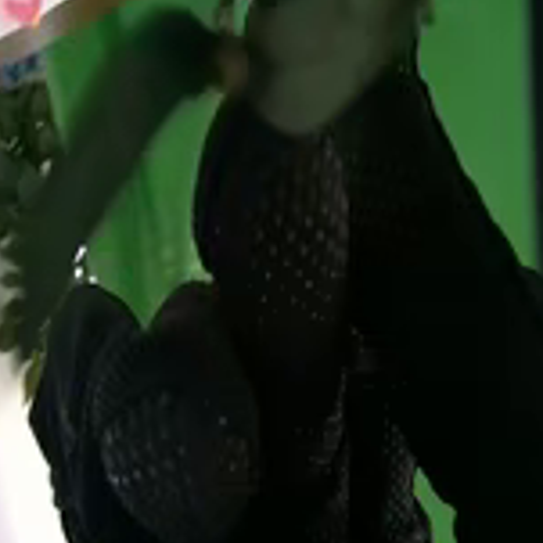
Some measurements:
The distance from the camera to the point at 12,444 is 2.47 m.
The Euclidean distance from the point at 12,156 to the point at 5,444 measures 1.01 m.
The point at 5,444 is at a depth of 2.43 m.
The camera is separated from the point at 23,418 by 2.55 m.
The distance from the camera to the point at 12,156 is 2.40 m.
